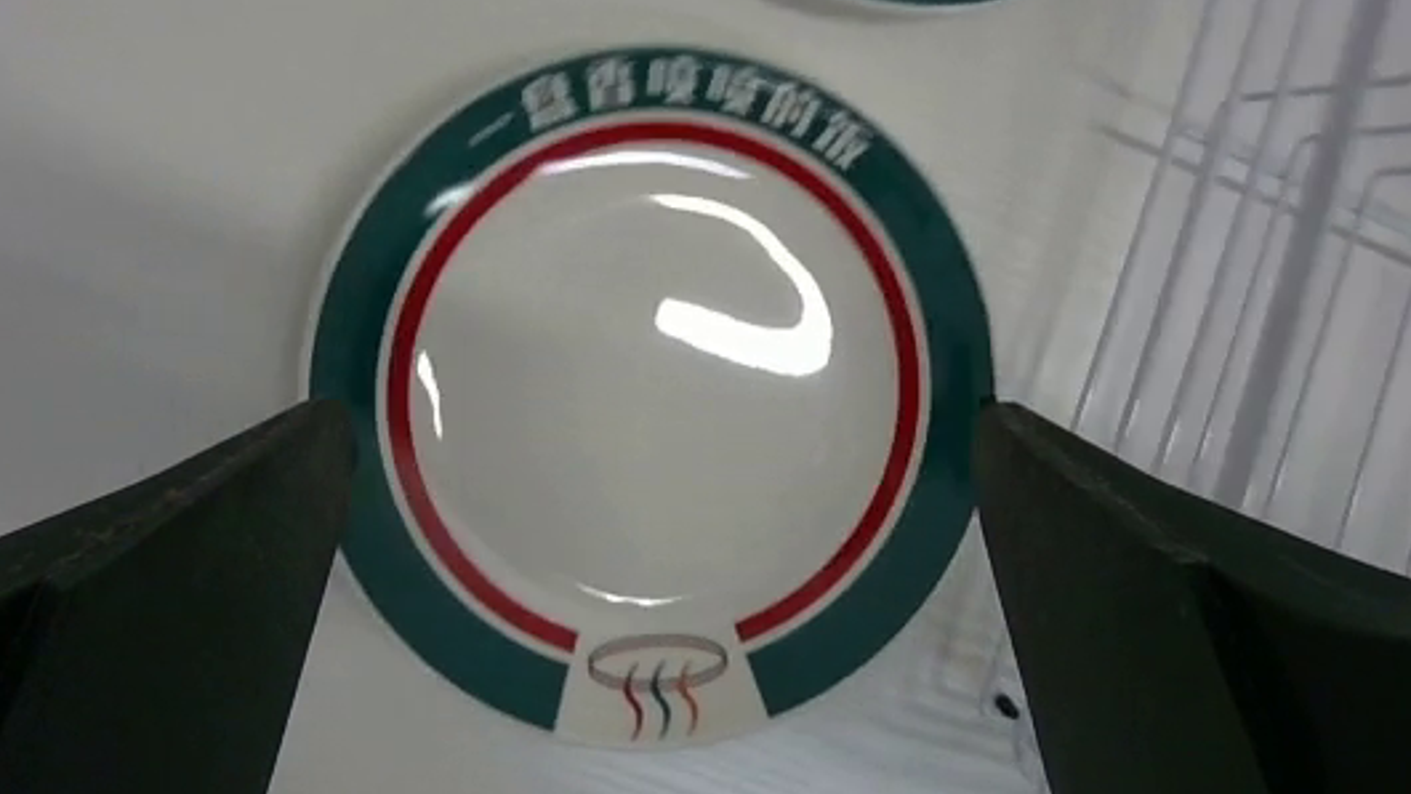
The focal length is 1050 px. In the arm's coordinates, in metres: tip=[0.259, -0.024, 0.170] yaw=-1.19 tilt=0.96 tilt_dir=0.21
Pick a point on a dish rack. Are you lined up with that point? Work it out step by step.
Dish rack: pixel (1311, 339)
Where the gripper would land, going straight down: (547, 395)
Gap right in the picture ≈ 0.265 m
Gap up in the picture ≈ 0.017 m
Picture right, in the arm's axes = (cos(yaw), sin(yaw)) = (cos(-1.19), sin(-1.19)) = (0.372, -0.928)
Picture up, in the arm's axes = (-sin(yaw), cos(yaw)) = (0.928, 0.372)
Move = gap right × picture right + gap up × picture up = 0.265 × (0.372, -0.928) + 0.017 × (0.928, 0.372) = (0.114, -0.240) m
Target = tip + move = (0.259, -0.024) + (0.114, -0.240) = (0.373, -0.264) m
Length of the move = √(0.114² + (-0.240)²) = 0.266 m
Lined up (within 0.02 m)? 0.266 ≥ 0.02, so no
